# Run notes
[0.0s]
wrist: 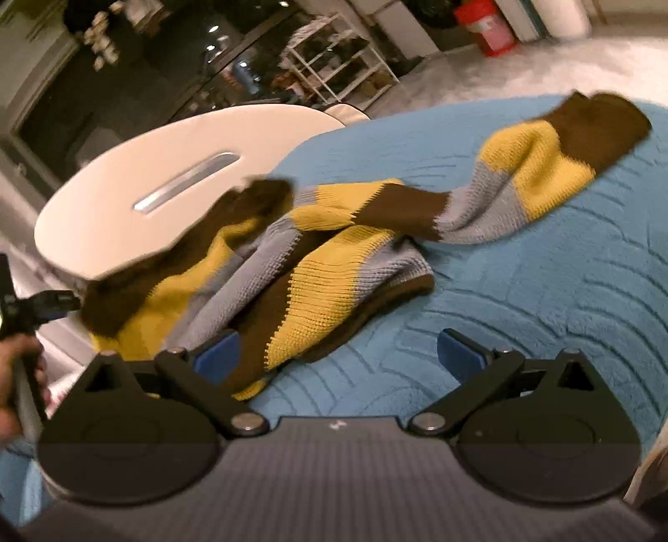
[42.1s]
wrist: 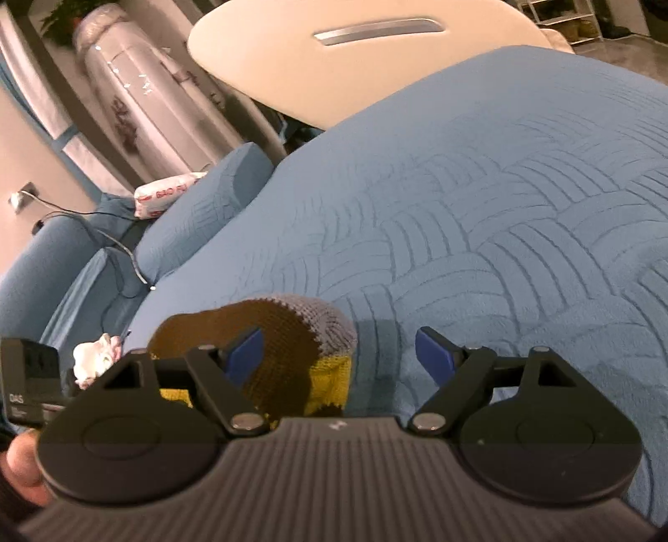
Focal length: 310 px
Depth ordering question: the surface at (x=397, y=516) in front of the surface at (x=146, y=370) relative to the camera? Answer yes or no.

yes

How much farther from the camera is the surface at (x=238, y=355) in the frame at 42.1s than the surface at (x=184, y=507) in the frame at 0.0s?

0.077 meters

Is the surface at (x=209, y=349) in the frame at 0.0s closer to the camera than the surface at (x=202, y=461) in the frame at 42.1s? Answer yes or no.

no

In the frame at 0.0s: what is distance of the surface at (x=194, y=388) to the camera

0.071 meters

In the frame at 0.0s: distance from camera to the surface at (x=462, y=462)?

0.045 meters

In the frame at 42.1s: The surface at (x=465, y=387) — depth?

0.072 meters

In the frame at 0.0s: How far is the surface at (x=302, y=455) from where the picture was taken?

0.048 meters

